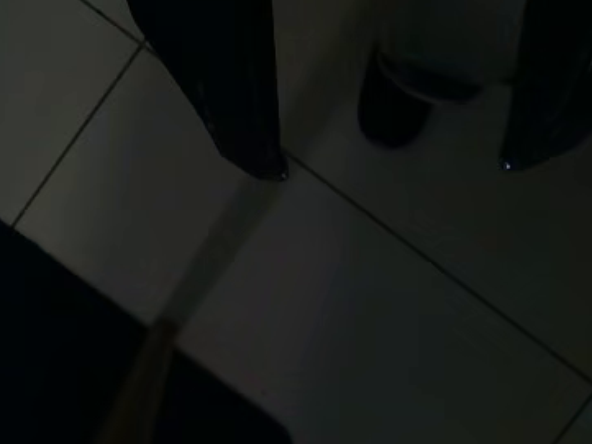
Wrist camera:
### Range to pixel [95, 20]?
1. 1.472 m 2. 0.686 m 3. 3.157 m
2

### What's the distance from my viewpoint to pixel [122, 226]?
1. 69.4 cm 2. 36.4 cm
1

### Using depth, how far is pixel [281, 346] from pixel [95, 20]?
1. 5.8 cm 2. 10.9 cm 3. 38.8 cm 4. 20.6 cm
3

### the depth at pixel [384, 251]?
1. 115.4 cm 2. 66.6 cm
2

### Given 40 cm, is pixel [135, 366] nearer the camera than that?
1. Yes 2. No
2

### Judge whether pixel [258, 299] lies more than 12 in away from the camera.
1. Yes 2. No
1

